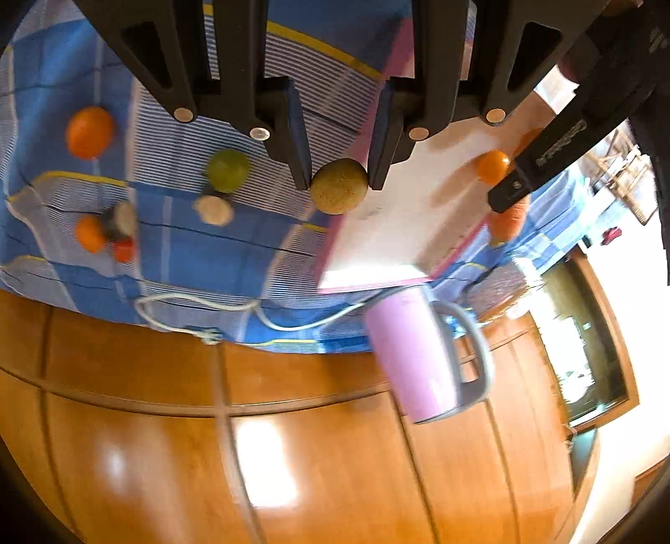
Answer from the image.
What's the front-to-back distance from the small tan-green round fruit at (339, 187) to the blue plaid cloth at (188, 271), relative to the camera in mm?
~155 mm
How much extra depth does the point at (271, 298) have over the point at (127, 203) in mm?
~156 mm
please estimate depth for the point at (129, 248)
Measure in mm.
~202 mm
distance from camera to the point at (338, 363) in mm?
~531 mm
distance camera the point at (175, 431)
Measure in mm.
~285 mm
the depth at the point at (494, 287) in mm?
~508 mm
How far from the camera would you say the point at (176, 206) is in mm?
~201 mm
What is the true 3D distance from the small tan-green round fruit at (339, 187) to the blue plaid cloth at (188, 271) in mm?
~243 mm
